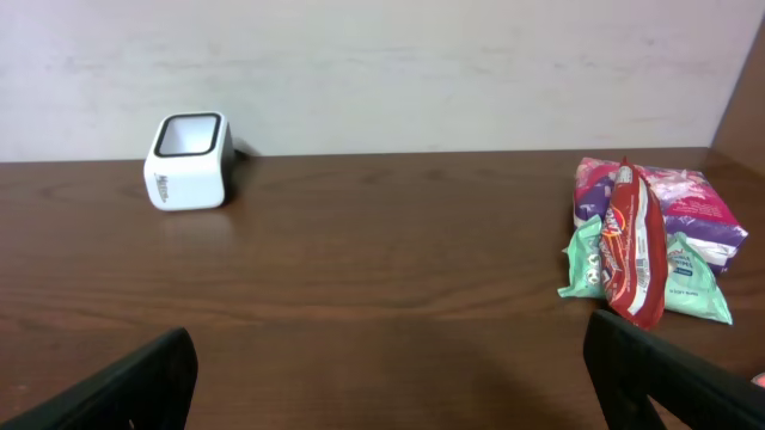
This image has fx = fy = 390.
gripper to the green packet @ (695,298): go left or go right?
Should be right.
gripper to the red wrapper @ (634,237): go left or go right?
Should be right.
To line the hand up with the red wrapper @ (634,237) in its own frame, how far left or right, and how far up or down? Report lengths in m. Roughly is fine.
Shift 0.20 m right and 0.07 m down.
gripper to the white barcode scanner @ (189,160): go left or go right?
Should be left.
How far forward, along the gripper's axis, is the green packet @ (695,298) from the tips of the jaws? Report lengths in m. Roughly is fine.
About 0.18 m.
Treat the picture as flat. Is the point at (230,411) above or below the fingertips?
The point at (230,411) appears below the fingertips in the picture.
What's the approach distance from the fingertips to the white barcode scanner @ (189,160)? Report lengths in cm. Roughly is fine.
I'd say 36 cm.
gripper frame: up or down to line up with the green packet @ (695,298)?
You'd move down.
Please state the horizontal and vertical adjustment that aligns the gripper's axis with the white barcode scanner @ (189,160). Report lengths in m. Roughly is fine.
Go 0.22 m left and 0.06 m down.
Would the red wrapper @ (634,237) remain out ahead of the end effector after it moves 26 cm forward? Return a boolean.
false
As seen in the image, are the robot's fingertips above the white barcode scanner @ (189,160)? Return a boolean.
False.
